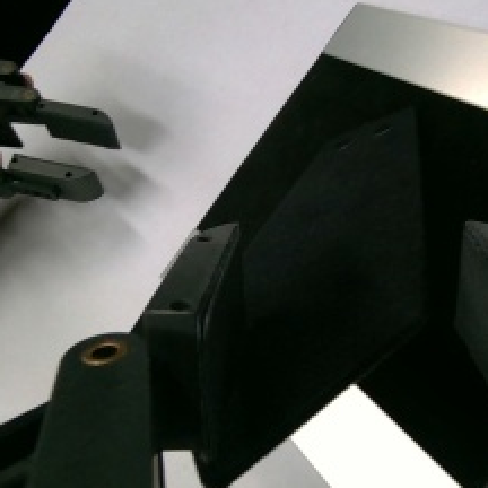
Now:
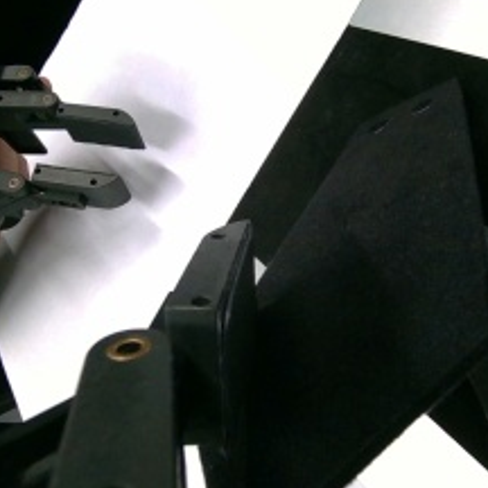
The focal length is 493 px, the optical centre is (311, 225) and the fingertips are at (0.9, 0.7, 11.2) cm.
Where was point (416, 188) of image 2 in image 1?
[373, 199]
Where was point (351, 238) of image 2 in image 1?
[314, 238]
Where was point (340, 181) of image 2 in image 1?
[306, 190]
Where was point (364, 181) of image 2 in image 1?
[328, 191]
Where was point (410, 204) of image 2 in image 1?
[366, 212]
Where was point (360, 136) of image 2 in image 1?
[326, 152]
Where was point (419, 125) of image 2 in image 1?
[378, 145]
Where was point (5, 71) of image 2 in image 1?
out of view
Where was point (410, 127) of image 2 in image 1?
[370, 147]
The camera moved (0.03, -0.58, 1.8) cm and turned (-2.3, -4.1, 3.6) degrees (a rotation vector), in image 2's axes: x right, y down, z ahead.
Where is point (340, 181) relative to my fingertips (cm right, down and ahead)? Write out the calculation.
Same point in image 1: (306, 190)
Lens distortion: small
Corrected for the turn = (306, 190) rotated by (2.3, 4.1, -3.6) degrees = (339, 169)
Parallax in y = 169 - 181 = -12 px
Pixels from centre = 169 - 225 = -56 px
Depth = (focal length * move down - pixels from centre * move ahead) / parallax = (493 * (-0.58) - (-56) * 1.8) / (-12) = (-285.94 - (-100.8)) / (-12) = -185.14 / (-12) = 15.4 cm
Right of the camera = (x - centre x) * depth / focal length = (340 - 311) * 15.4 / 493 = 0.9 cm
Down from the camera = (y - centre y) * depth / focal length = (181 - 225) * 15.4 / 493 = -1.4 cm
Offset = (right, down, depth) - fingertips = (0.9, -1.4, 15.4) - (0.9, 0.7, 11.2) = (0.0, -2.1, 4.2) cm
Between the fingers? no
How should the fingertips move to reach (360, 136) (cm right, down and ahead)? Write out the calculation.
Same point in image 1: (326, 152)
Lens distortion: small
Corrected for the turn = (326, 152) rotated by (2.3, 4.1, -3.6) degrees = (356, 129)
Parallax in y = 129 - 136 = -7 px, too small to triangulate
Depth: about 17.8 cm
Right of the camera = (x - centre x) * depth / focal length = (360 - 311) * 17.8 / 493 = 1.8 cm
Down from the camera = (y - centre y) * depth / focal length = (136 - 225) * 17.8 / 493 = -3.2 cm
Offset = (right, down, depth) - fingertips = (1.8, -3.2, 17.8) - (0.9, 0.7, 11.2) = (0.9, -3.9, 6.6) cm
Between the fingers? no
